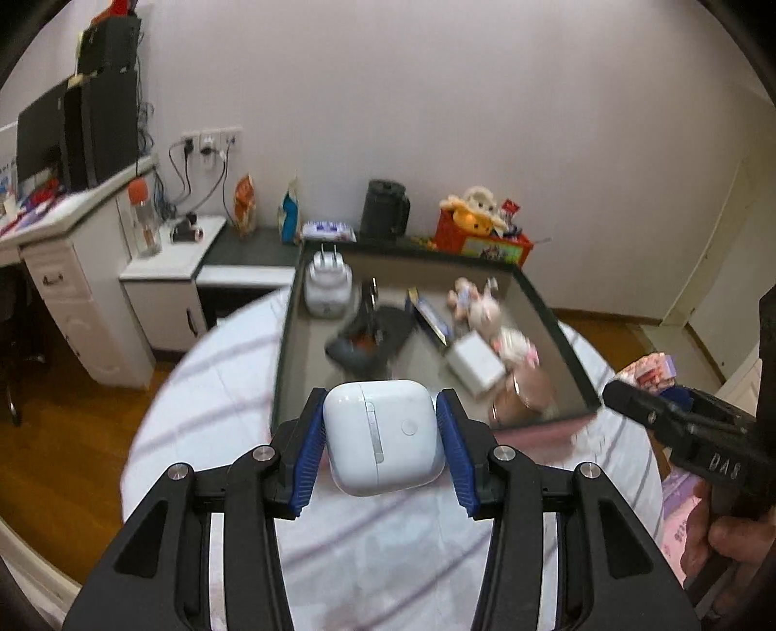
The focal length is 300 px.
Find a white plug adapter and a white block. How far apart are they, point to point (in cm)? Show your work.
White plug adapter: pixel (328, 287), depth ≈ 29.9 cm
White block: pixel (473, 364), depth ≈ 26.7 cm
Offset in the image plane ≈ 15.8 cm
Depth offset = 29.9 - 26.7 = 3.2 cm
Straight-line distance = √(offset in the image plane² + depth offset²) = √(15.8² + 3.2²) = 16.1 cm
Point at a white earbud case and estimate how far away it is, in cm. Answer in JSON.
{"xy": [382, 437], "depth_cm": 10.3}
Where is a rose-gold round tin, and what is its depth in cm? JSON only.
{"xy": [522, 393], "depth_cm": 21.9}
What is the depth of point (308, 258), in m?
0.333
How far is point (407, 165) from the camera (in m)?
0.997
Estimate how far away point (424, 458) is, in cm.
10.2
